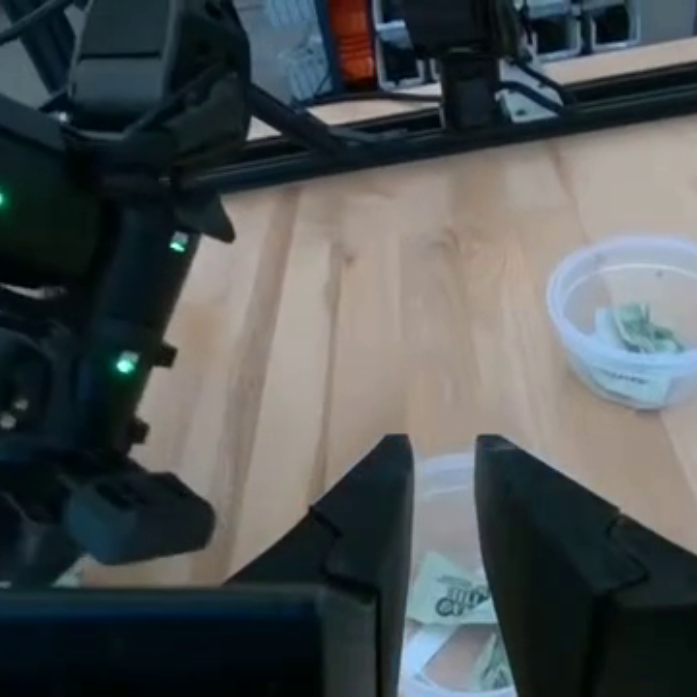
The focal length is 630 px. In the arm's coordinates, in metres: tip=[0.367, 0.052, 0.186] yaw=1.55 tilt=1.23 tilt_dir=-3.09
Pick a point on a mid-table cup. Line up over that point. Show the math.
Mid-table cup: pixel (432, 579)
Going straight down, the gripper lands: below the image
Error right in the image ≈ -0.024 m
Error up in the image ≈ 0.080 m
Image right, in the arm's axes = (cos(yaw), sin(yaw)) = (cos(1.55), sin(1.55)) = (0.021, 1.000)
Image up, in the arm's axes = (-sin(yaw), cos(yaw)) = (-1.000, 0.021)
Move = error right * image right + error up * image up = -0.024 * (0.021, 1.000) + 0.080 * (-1.000, 0.021) = (-0.081, -0.022) m
Target = tip + move = (0.367, 0.052) + (-0.081, -0.022) = (0.286, 0.030) m
Length of the move = sqrt((-0.081)^2 + (-0.022)^2) = 0.084 m
Lined up before moving (within 0.02 m)? 0.084 >= 0.02, so no
